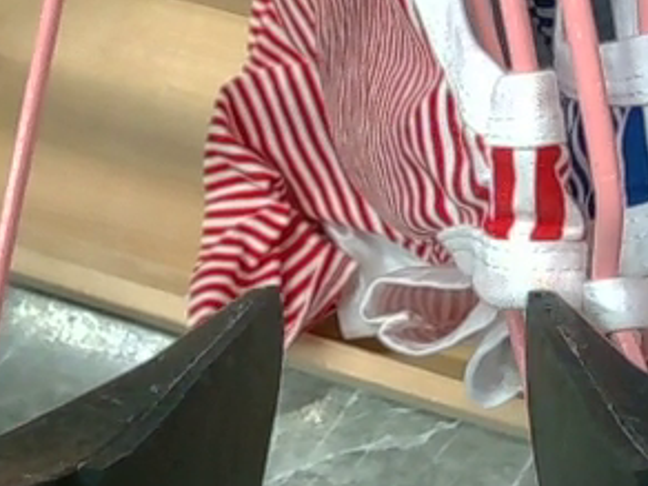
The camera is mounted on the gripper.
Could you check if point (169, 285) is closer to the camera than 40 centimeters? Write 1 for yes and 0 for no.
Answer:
0
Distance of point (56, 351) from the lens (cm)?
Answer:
56.6
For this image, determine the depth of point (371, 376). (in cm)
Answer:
48.7
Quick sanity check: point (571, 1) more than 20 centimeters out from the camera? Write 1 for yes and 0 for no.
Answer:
0
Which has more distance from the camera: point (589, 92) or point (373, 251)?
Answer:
point (373, 251)
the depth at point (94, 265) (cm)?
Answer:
57.2
